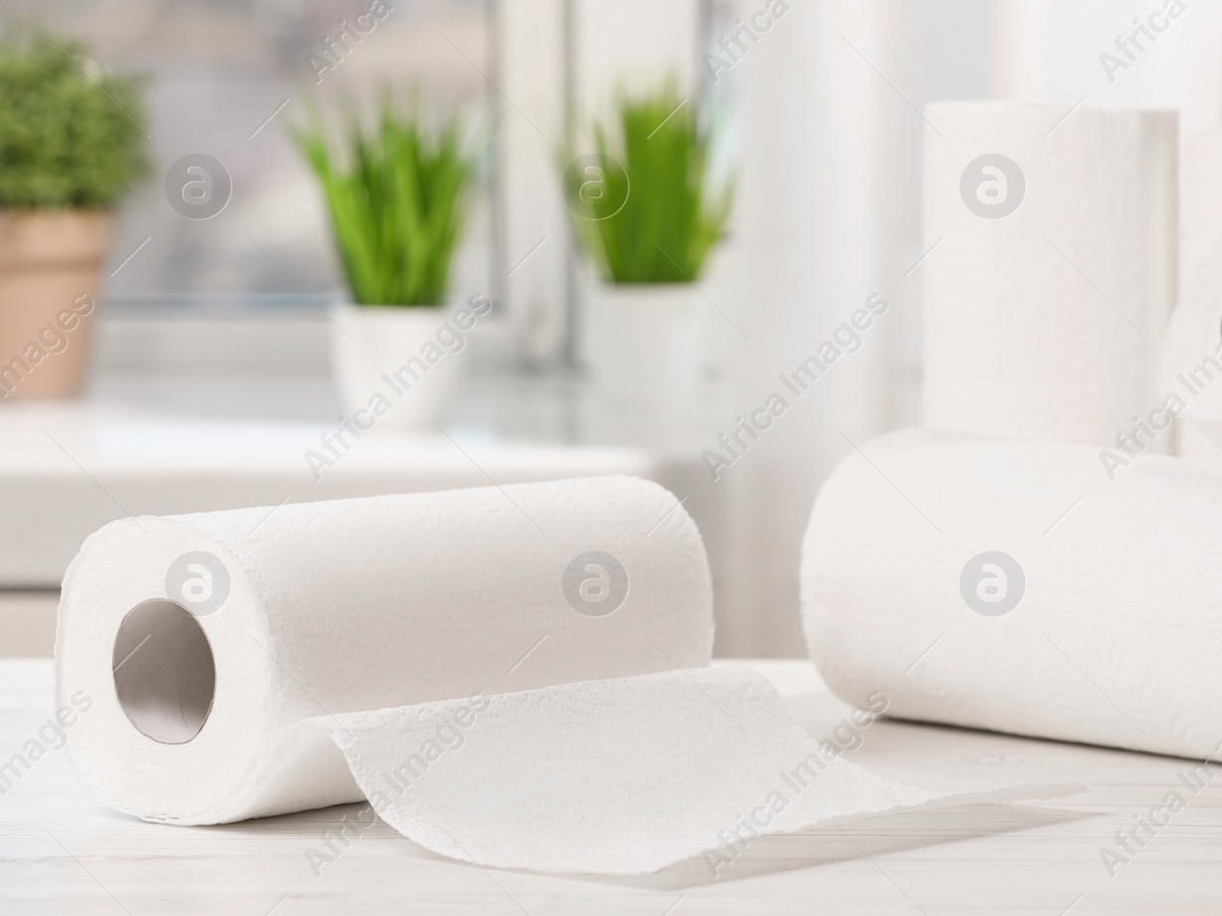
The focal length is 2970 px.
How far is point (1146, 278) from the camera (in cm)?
118.4
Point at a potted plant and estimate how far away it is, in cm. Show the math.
Position in the image: (394, 260)
Endpoints: (388, 91), (401, 428)
Size in the image = sqrt((401 - 388)^2 + (428 - 91)^2) = 337 px
Real size: about 19.8 cm
Distance = focal length * real size / size in the image = 2970 * 19.8 / 337 = 174.5 cm
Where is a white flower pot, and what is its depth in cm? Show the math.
Position in the image: (394, 365)
Endpoints: (331, 327), (452, 398)
Size in the image = sqrt((452 - 331)^2 + (398 - 327)^2) = 140 px
Real size: about 8.2 cm
Distance = focal length * real size / size in the image = 2970 * 8.2 / 140 = 174.0 cm
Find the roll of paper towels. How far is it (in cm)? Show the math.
Position in the image: (437, 677)
Endpoints: (64, 629), (1041, 788)
Size in the image = sqrt((1041 - 64)^2 + (788 - 629)^2) = 990 px
Real size: about 34.3 cm
Distance = focal length * real size / size in the image = 2970 * 34.3 / 990 = 102.9 cm
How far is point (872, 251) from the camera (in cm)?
161.9
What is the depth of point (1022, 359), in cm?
118.5
